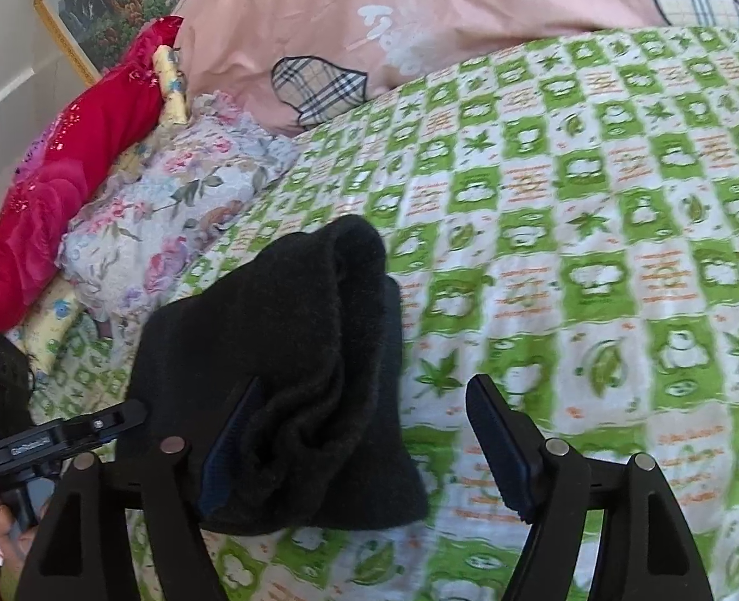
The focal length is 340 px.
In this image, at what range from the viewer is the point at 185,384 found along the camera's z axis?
0.154 meters

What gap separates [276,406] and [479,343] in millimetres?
104

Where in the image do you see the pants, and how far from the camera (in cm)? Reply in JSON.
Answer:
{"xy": [291, 366], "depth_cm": 10.8}

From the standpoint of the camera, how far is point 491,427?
0.087 meters

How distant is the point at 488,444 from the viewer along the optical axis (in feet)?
0.289

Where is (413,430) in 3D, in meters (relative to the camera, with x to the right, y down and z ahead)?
(0.021, 0.062, 0.150)

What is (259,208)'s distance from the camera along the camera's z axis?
41.3 centimetres

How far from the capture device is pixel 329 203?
31.9cm

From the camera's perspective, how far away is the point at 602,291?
0.444 feet

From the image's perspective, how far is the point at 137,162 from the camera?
1.510 feet

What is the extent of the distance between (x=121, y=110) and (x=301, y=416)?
624 mm

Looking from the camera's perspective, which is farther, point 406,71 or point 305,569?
point 406,71

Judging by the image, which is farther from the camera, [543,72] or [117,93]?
[117,93]

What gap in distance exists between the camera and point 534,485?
0.063 m

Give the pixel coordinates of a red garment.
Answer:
(41, 176)

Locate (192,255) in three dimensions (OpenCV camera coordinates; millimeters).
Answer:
(-260, -65, 442)

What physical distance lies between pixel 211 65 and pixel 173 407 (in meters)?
0.535

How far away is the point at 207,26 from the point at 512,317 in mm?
581

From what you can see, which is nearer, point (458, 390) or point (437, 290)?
point (458, 390)
